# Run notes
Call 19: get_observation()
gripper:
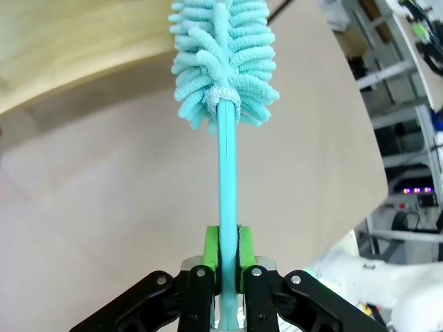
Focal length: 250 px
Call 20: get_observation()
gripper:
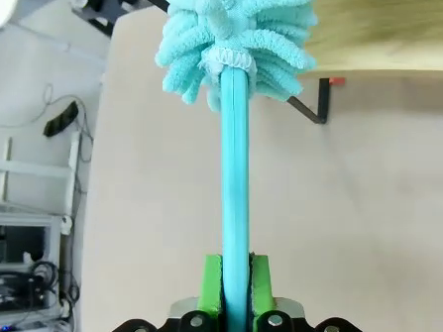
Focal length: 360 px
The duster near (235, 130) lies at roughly 5 inches from the camera.
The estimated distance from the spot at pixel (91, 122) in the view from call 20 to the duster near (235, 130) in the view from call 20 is 79 inches.
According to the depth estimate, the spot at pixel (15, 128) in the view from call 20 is 98 inches from the camera.
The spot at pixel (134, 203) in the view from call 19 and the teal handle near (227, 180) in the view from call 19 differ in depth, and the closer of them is the teal handle near (227, 180) in the view from call 19.
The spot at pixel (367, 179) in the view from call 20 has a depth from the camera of 14 inches.
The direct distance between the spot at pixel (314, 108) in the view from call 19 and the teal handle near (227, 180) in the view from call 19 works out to 18 inches.
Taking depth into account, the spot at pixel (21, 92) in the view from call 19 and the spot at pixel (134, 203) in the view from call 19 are 9 inches apart.
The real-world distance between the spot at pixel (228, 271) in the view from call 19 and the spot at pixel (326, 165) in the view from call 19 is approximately 18 inches.
